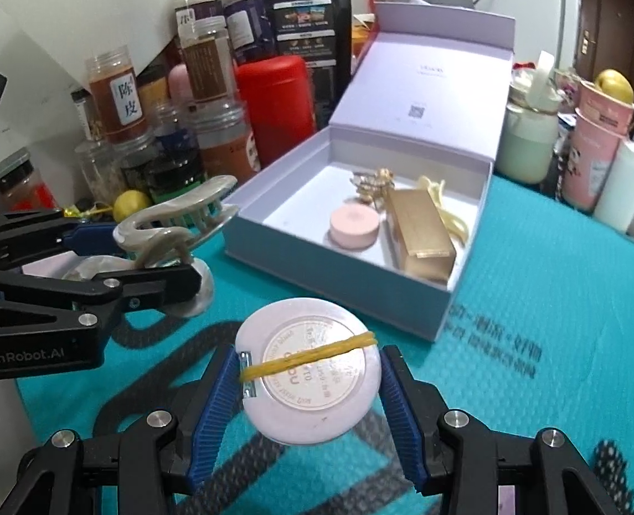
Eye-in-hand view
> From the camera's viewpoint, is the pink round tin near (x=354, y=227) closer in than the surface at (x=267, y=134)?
yep
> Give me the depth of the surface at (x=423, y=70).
41.4cm
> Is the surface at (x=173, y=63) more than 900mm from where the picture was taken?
nope
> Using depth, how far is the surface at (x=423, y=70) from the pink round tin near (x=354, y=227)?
27.9cm
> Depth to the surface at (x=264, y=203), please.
36.8cm
